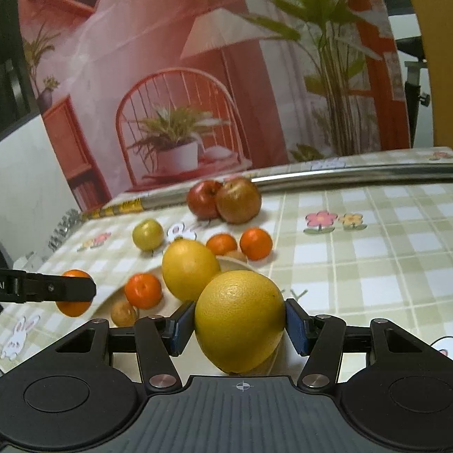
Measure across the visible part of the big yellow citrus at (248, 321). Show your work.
Physical size ≈ 4.5 cm
Endpoints: (194, 321), (285, 321)
Size in pixels = 285 - 194 = 91 px
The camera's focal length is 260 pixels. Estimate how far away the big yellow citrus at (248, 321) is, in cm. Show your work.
Distance = focal length × physical size / size in pixels = 260 × 4.5 / 91 = 12.9 cm
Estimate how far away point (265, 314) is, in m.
0.122
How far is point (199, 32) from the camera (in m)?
0.536
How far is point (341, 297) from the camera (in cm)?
21.5
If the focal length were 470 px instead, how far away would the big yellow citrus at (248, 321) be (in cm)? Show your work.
Distance = focal length × physical size / size in pixels = 470 × 4.5 / 91 = 23.2 cm
